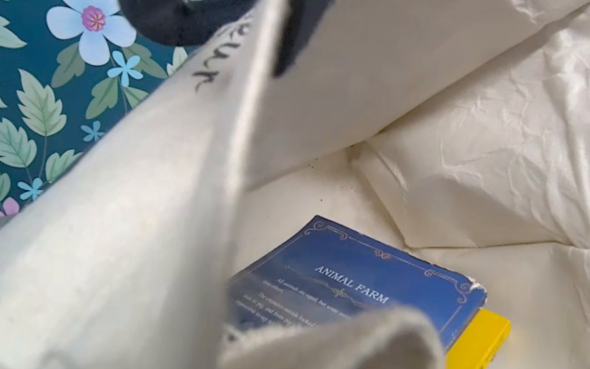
the spot at pixel (498,281) observed depth: 10.9 inches
depth at the spot at pixel (577,275): 8.9 inches
the spot at pixel (451,121) distance from the spot at pixel (577,275): 4.5 inches
farther one between the spot at pixel (575,187) and the spot at pixel (481,229): the spot at pixel (481,229)
